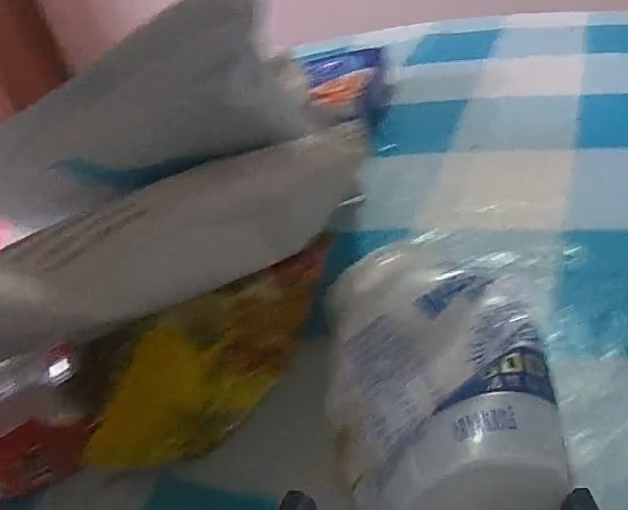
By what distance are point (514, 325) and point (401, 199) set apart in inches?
4.77

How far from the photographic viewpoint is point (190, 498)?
16.2cm

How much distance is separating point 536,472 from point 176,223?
4.07 inches

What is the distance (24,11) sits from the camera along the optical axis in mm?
1807

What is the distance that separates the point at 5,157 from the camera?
0.139 metres

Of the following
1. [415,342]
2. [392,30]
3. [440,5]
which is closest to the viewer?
[415,342]

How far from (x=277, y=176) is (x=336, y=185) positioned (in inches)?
0.71

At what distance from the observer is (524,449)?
9.5 centimetres

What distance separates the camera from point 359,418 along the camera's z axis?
0.402ft

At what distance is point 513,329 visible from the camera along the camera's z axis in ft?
0.394

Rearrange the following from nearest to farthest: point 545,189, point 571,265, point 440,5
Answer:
1. point 571,265
2. point 545,189
3. point 440,5

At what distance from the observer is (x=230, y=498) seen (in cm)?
15.6

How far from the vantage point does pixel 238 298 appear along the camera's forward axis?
0.171 m

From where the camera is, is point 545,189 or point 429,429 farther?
point 545,189

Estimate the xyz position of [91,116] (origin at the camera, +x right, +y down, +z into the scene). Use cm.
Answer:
(-5.8, -3.7, 13.7)

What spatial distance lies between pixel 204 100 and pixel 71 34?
7.053 ft

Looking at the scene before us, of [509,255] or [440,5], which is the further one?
[440,5]

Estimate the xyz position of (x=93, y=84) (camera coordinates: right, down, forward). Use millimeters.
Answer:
(-57, -44, 132)

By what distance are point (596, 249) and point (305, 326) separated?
0.104 metres

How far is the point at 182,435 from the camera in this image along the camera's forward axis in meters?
0.162

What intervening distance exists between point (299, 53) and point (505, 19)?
165 millimetres

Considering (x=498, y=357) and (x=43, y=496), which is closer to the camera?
(x=498, y=357)

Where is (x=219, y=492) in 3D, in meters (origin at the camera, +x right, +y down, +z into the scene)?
(-0.031, 0.069, 0.160)
